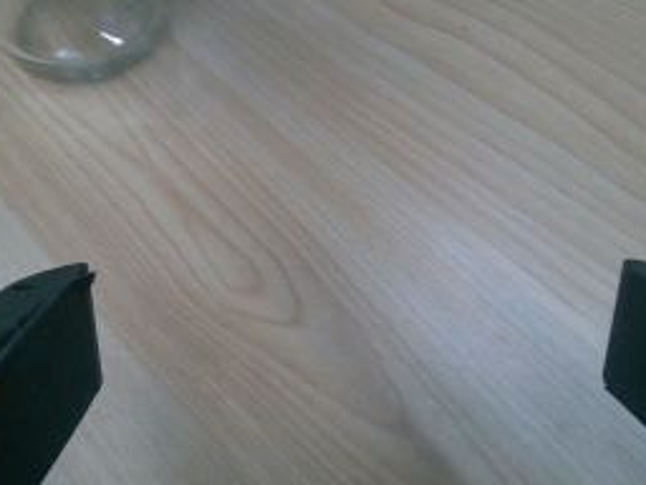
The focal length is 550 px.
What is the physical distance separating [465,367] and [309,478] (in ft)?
0.16

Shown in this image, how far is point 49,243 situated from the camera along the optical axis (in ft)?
0.49

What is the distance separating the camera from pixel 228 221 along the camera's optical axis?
0.16 metres

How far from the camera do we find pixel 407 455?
13.1cm

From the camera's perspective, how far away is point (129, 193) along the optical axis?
15.9 cm

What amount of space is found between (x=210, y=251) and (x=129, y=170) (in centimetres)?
3.8

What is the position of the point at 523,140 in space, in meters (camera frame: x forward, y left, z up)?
(0.177, -0.063, 0.032)

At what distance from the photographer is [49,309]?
7.2 centimetres

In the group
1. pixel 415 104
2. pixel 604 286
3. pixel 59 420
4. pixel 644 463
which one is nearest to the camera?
pixel 59 420

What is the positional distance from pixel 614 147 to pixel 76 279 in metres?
0.17

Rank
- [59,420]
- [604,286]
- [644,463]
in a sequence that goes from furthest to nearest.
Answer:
1. [604,286]
2. [644,463]
3. [59,420]

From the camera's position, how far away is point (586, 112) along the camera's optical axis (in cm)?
18.3

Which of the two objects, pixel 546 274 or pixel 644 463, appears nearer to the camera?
pixel 644 463

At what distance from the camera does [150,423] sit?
13.0cm

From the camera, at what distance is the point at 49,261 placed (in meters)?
0.15

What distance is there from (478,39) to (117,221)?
0.452 feet

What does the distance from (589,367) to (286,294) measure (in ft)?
0.26

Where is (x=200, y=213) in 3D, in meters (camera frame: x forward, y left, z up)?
(0.157, 0.035, 0.008)

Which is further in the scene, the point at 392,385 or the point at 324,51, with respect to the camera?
the point at 324,51

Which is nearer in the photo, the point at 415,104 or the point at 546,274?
the point at 546,274

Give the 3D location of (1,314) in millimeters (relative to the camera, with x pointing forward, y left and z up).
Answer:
(69, 42, -9)

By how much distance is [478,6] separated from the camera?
205 millimetres

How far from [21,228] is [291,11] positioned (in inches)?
4.66
